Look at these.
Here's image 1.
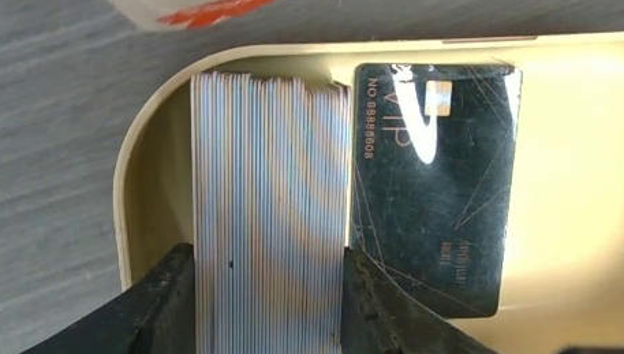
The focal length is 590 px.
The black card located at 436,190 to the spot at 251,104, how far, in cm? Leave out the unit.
7.9
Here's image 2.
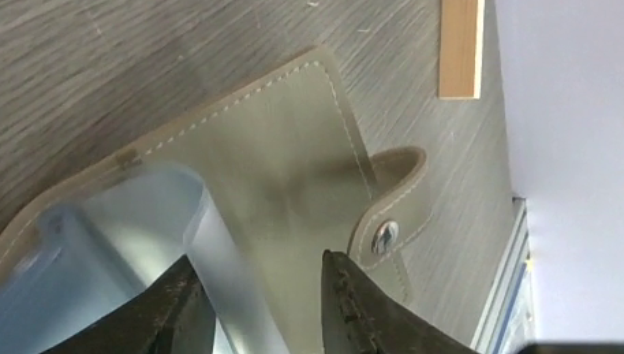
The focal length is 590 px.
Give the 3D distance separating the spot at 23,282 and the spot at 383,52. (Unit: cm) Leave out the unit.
21.7
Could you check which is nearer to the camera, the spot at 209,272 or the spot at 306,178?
spot at 209,272
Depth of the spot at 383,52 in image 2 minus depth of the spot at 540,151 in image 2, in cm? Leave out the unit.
-28.6
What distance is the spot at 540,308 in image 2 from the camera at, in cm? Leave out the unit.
70.3
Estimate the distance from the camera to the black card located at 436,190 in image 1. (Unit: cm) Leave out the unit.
18.7
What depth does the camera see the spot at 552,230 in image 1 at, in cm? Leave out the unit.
20.9
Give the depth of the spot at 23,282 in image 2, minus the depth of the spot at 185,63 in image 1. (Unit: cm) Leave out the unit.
-4.9
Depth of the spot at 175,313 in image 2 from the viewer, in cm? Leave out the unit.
9.5
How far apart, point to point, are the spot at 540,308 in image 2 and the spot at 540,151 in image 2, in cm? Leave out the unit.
21.8
